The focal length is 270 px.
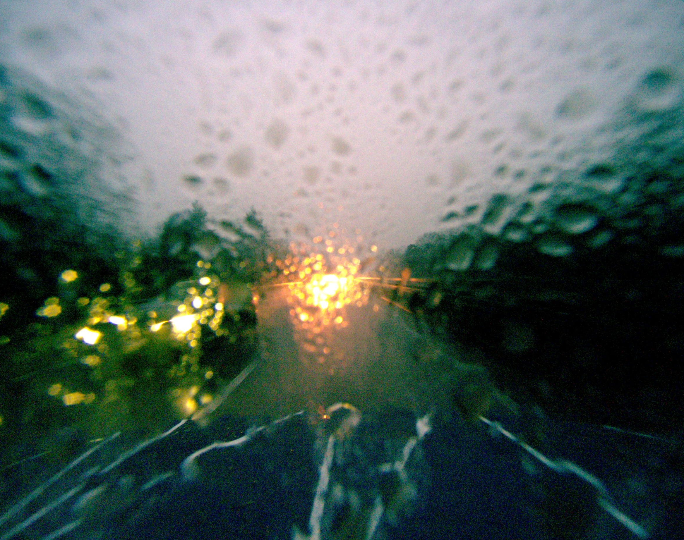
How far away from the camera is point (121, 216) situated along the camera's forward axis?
36.5 meters

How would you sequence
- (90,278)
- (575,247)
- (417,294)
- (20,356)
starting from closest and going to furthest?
(20,356) → (417,294) → (90,278) → (575,247)

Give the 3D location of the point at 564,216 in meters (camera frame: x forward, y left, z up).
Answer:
(50.40, -41.49, 9.92)

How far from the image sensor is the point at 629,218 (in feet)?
99.7

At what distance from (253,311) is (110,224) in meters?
38.5

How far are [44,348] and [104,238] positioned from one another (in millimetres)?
35434

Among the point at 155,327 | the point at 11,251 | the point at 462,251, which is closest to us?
the point at 155,327

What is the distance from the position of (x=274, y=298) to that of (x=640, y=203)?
1642 inches

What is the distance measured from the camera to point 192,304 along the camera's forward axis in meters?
6.07

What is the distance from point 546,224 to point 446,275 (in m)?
33.9

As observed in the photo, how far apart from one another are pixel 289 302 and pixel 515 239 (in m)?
47.3

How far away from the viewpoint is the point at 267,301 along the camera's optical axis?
1958cm

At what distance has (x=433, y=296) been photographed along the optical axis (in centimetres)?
1044

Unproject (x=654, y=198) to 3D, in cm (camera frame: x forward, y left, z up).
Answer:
(2975, -3433, 775)

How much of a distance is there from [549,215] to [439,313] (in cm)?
4439

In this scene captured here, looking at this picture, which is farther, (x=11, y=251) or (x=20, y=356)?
(x=11, y=251)

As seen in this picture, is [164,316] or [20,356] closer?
[164,316]

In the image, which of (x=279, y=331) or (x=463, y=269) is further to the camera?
(x=463, y=269)

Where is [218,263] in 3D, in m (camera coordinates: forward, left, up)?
(28.24, 13.09, 0.64)

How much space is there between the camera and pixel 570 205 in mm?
39765

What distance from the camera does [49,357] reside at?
6205 millimetres

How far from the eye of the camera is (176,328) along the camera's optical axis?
509 centimetres

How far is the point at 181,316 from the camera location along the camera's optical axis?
5.22 m
